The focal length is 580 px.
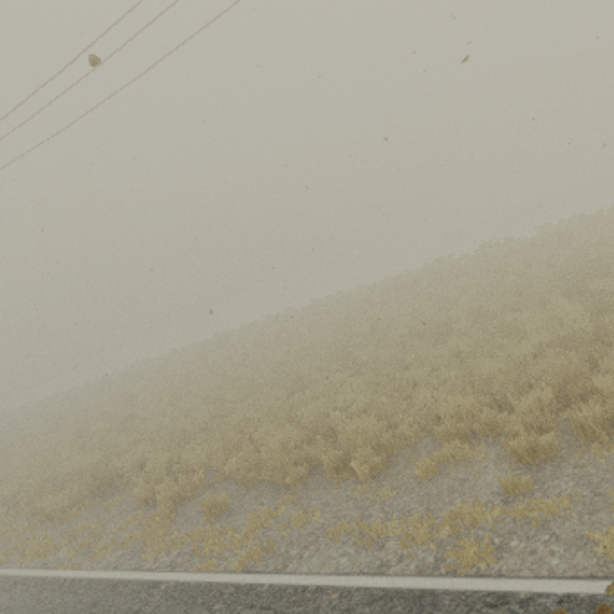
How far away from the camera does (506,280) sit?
638 inches

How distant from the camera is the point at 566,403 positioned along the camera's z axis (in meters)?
8.69

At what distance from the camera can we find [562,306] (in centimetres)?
1131

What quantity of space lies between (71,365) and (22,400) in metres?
13.4

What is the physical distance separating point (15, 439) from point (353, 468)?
2287cm

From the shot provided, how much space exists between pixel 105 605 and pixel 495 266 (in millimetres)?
14684

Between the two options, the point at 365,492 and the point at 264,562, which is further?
the point at 365,492

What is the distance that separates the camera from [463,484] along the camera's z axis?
7.56 metres

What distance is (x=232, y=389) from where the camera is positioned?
17.7m

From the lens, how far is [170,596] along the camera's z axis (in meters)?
7.74

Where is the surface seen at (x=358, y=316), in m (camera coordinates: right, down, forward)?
(1.84, 0.27, 20.21)

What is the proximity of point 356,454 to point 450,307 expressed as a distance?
28.1ft

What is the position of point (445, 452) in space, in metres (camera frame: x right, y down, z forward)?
(1.95, 1.99, 8.29)

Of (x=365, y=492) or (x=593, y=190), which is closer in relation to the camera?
(x=365, y=492)

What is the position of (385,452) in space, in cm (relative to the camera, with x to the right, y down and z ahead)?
(126, 224, 939)

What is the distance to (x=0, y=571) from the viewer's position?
11.6 metres

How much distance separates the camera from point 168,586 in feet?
26.5

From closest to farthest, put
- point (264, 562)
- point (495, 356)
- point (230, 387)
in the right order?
point (264, 562) → point (495, 356) → point (230, 387)

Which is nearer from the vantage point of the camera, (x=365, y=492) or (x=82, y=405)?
(x=365, y=492)

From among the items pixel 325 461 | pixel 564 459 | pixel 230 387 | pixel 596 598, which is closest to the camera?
pixel 596 598

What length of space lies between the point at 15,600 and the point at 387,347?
29.9ft

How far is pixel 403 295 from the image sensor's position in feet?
72.4

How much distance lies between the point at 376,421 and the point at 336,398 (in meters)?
2.99
